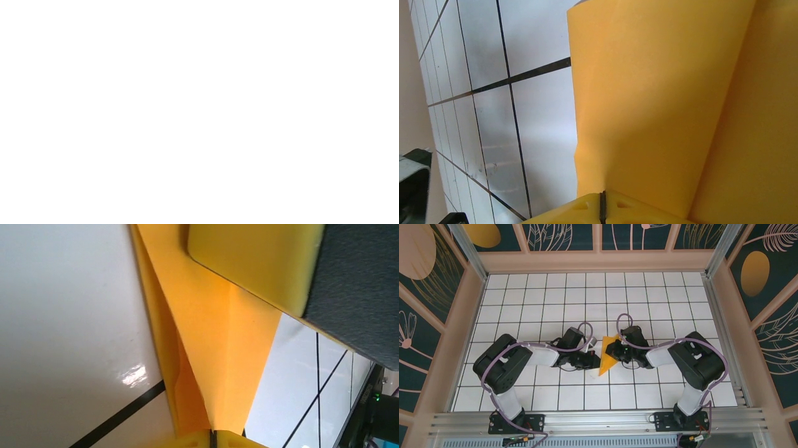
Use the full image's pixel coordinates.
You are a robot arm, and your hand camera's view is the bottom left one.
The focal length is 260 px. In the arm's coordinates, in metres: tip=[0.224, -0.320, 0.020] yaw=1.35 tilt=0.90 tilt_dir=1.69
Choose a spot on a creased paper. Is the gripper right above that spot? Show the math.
Creased paper: pixel (221, 353)
Going straight down, the gripper lands at: (194, 434)
Gap right in the picture: about 0.016 m
Gap up in the picture: about 0.028 m
Picture right, in the arm's axes = (cos(yaw), sin(yaw)) = (cos(1.35), sin(1.35)) = (0.219, 0.976)
Picture up, in the arm's axes = (-sin(yaw), cos(yaw)) = (-0.976, 0.219)
Move = gap right * picture right + gap up * picture up = 0.016 * (0.219, 0.976) + 0.028 * (-0.976, 0.219) = (-0.024, 0.022) m
Goal = tip + move = (0.224, -0.320) + (-0.024, 0.022) = (0.200, -0.298) m
Distance to move = sqrt((-0.024)^2 + 0.022^2) = 0.033 m
Lined up (within 0.02 m)? 0.033 >= 0.02, so no
